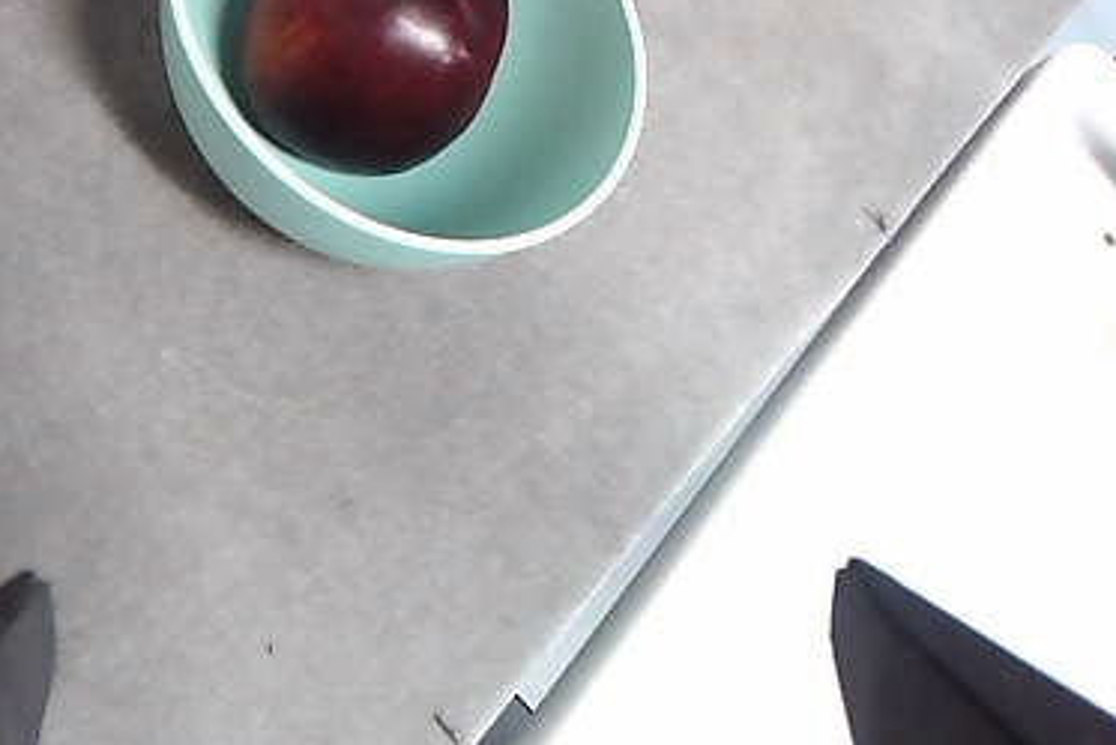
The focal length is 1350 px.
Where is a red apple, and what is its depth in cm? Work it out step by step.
Pixel: (375, 28)
Endpoints: (253, 7), (492, 75)
Span in the image = sqrt((492 - 253)^2 + (75 - 7)^2) = 248 px
Physical span ≈ 5.8 cm
Distance = focal length * physical span / span in the image = 1350 * 5.8 / 248 = 31.6 cm
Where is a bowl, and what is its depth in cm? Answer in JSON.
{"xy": [540, 157], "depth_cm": 34.0}
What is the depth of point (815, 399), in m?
0.397
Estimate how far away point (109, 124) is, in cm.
32.8
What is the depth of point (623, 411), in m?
0.365
